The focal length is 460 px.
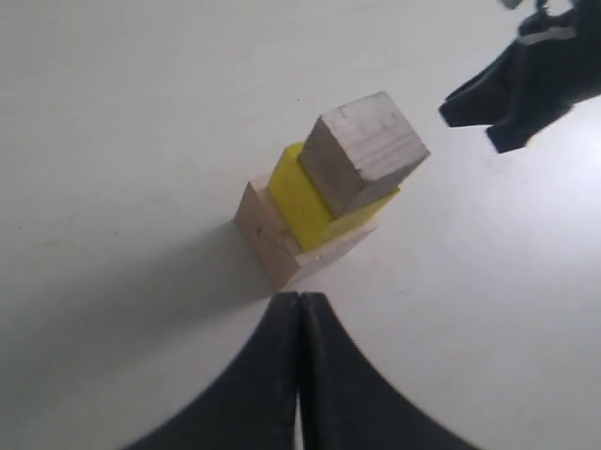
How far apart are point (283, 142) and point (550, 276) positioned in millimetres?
311

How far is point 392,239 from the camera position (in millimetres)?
456

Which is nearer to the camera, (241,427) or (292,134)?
(241,427)

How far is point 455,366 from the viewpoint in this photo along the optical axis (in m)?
0.420

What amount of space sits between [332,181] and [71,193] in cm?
24.5

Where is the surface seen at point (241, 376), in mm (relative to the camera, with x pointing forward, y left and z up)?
(78, 9, -29)

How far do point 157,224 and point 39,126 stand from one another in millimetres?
136

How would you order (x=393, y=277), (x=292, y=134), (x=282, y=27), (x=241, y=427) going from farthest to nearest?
(x=282, y=27) > (x=292, y=134) > (x=393, y=277) > (x=241, y=427)

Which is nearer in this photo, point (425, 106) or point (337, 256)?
point (337, 256)

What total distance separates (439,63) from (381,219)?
23.8cm

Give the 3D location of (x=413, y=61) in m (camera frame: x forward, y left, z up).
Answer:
(0.563, -0.140, 0.173)

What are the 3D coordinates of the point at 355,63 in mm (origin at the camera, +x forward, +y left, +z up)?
(537, -66, 163)

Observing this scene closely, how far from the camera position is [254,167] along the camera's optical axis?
449mm

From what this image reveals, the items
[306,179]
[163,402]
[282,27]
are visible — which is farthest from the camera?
[282,27]

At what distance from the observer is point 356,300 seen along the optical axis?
421 mm

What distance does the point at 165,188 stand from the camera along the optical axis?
417 millimetres

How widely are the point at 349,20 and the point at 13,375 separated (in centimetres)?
49.2

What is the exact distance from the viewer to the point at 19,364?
13.18 inches

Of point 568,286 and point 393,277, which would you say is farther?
point 568,286

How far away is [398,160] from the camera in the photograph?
257 mm

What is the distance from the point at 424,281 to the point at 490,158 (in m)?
0.182

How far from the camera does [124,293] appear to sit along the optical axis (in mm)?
372

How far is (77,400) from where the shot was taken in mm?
335
